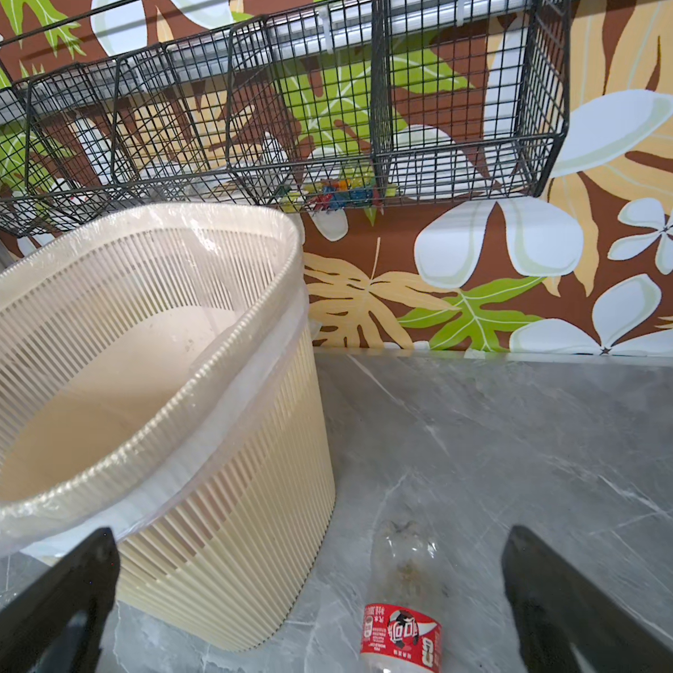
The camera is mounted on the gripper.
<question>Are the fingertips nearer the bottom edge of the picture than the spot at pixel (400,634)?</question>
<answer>No.</answer>
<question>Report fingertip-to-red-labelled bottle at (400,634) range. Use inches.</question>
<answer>I estimate 10.3in.</answer>
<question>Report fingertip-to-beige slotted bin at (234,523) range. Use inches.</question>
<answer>I estimate 6.3in.</answer>
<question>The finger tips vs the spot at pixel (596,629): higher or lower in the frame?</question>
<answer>The finger tips are higher in the frame.</answer>
